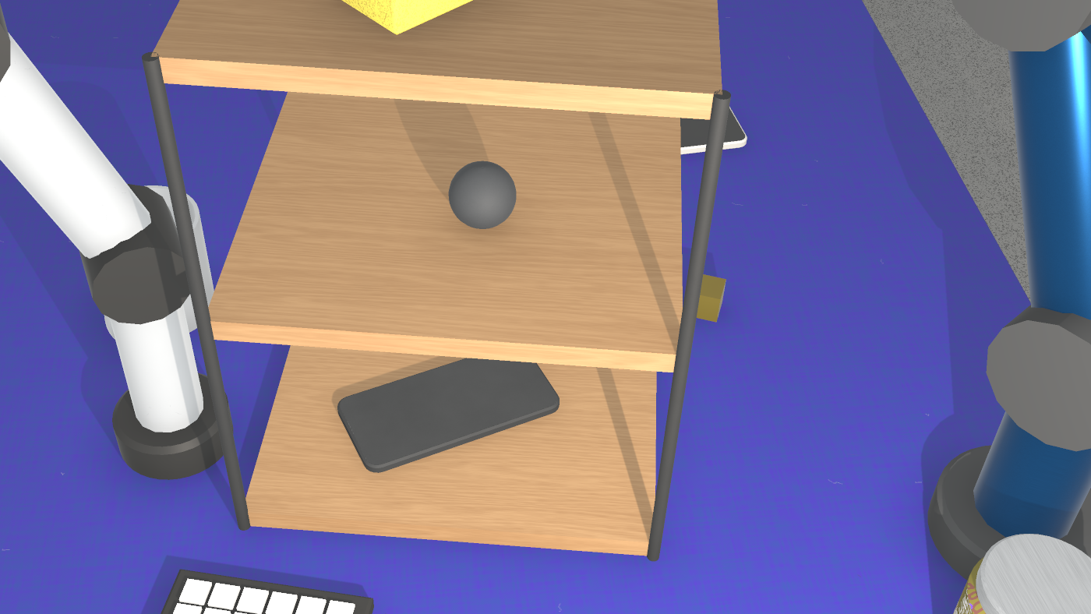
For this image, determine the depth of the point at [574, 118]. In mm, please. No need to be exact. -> 935 millimetres.
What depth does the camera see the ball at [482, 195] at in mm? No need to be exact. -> 814 millimetres.
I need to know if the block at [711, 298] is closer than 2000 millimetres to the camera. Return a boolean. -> True
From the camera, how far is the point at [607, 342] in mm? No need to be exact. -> 774 millimetres.
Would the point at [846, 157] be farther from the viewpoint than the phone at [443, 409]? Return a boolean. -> True
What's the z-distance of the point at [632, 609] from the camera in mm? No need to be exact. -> 871 millimetres.
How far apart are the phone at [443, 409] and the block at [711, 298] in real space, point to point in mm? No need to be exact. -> 241 millimetres.
